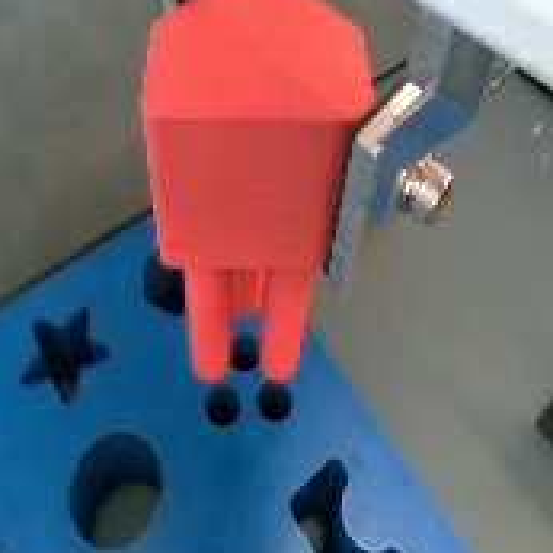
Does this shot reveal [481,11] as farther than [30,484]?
No

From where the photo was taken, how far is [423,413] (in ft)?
1.029

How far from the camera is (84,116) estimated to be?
0.342m

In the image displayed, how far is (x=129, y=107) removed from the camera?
14.16 inches

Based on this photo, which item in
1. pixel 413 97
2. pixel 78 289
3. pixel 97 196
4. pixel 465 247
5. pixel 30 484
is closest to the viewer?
pixel 413 97

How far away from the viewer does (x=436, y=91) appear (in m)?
0.102

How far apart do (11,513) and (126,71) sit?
0.781 ft

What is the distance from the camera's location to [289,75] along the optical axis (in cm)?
12.2

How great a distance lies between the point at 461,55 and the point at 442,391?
25.2cm

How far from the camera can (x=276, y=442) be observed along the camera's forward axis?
0.243 metres

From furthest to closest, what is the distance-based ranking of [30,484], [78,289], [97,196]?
[97,196]
[78,289]
[30,484]

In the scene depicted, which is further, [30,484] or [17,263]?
[17,263]

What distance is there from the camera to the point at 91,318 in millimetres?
268

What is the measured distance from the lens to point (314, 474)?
238mm

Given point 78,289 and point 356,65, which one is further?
point 78,289

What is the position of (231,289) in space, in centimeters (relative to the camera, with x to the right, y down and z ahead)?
(-1.5, 0.3, 16.6)

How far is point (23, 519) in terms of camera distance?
214 mm

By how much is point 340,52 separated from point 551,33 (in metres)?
0.067

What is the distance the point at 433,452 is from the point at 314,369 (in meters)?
0.091

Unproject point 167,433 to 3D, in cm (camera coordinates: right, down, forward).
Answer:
(-5.3, 5.7, 24.1)

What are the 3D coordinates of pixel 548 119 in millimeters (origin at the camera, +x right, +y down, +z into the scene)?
(246, -107, 472)

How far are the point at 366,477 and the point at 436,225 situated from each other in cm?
20.2
